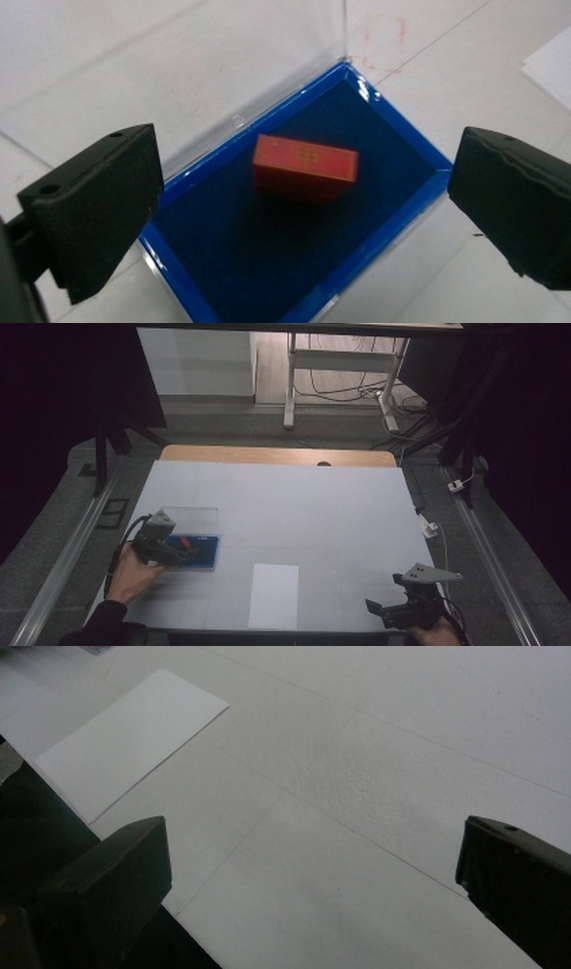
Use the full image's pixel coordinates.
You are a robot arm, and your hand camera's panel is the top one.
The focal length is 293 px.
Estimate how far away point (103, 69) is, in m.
0.166
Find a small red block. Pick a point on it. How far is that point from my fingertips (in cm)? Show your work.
Where the fingertips would meet: pixel (298, 148), depth ~ 10.8 cm
Small red block: pixel (306, 167), depth ~ 10.4 cm
Forward = object depth - fingertip depth = 10.4 - 10.8 = -0.4 cm
Right of the fingertips ~ 0.3 cm
Down from the fingertips ~ 0.7 cm
Total distance = sqrt(forward**2 + right**2 + down**2) = sqrt((-0.4)**2 + 0.3**2 + 0.7**2) = 0.9 cm
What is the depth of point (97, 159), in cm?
6.5
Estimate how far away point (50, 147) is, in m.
0.149
